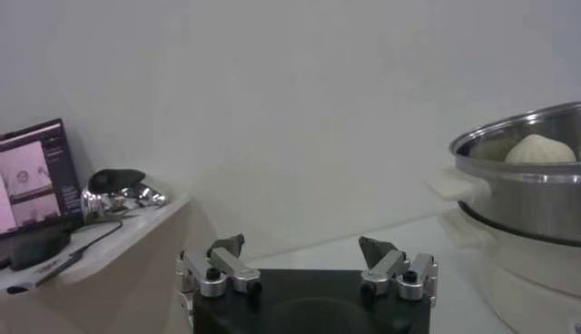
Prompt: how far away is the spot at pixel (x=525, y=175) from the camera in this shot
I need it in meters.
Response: 0.262 meters

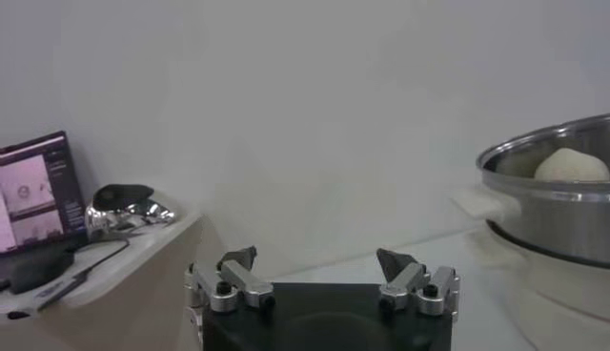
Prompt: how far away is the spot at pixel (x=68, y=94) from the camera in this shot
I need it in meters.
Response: 0.692 meters

